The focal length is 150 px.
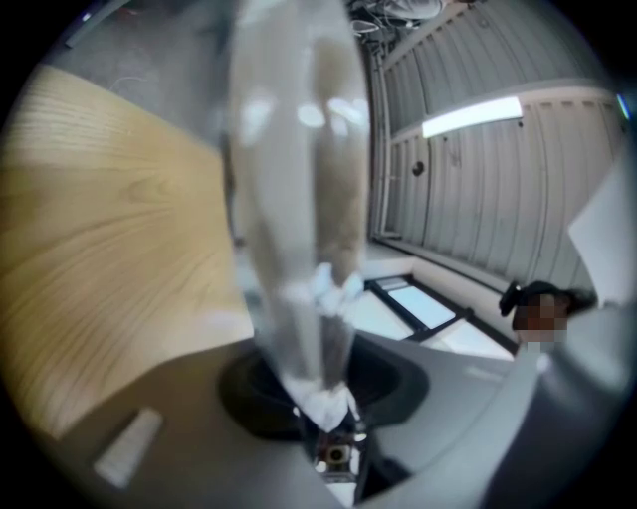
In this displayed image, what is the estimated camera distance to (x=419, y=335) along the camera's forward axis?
0.90 metres

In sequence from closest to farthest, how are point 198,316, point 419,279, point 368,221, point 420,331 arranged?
point 198,316 → point 420,331 → point 419,279 → point 368,221

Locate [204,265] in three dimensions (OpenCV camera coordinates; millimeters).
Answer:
(-222, 21, 246)

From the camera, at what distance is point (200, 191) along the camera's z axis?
229 millimetres

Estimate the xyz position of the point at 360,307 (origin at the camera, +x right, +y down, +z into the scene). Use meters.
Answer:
(0.428, 0.554, 1.484)

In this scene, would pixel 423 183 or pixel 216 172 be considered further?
pixel 423 183

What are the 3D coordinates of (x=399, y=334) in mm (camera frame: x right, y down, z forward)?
(669, 670, 1080)

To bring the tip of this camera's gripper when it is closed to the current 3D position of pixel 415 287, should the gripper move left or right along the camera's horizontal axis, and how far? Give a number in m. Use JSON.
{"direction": "right", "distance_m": 1.319}

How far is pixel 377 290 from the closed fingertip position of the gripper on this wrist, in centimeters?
167.8

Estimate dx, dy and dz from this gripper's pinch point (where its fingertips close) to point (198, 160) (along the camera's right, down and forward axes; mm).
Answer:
(-235, -231, 96)

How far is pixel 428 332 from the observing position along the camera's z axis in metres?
0.91

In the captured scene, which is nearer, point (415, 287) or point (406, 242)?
point (415, 287)

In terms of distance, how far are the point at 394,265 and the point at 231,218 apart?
8.214 feet

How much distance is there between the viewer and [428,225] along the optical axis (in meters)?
1.90

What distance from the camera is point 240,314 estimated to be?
0.43 meters

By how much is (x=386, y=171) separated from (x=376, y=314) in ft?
7.17

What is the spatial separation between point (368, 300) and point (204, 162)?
1.72m

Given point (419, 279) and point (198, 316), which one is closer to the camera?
point (198, 316)

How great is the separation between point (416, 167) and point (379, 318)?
1.86 metres

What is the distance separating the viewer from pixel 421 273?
1795mm

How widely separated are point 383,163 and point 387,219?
1.08 metres

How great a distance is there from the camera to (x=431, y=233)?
186.0cm

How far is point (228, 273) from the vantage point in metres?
0.37

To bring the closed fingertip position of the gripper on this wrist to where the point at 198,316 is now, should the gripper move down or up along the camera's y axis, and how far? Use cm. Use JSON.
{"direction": "down", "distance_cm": 5.0}

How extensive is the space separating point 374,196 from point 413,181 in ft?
2.40

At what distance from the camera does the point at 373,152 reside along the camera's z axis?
2372 millimetres

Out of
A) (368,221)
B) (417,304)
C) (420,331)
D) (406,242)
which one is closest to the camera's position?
(420,331)
